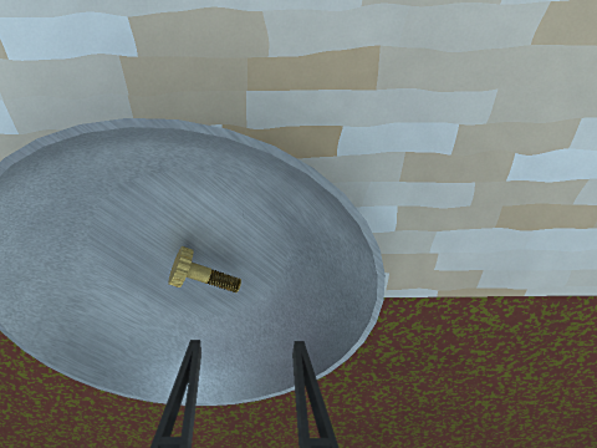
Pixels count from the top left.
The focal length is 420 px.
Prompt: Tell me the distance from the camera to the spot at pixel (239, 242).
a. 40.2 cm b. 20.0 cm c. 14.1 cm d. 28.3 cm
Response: b.

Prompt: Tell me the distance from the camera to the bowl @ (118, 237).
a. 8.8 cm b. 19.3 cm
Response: b.

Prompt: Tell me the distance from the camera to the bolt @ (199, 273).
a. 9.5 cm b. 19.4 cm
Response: b.

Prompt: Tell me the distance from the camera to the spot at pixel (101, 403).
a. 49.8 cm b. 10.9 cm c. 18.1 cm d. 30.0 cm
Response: d.

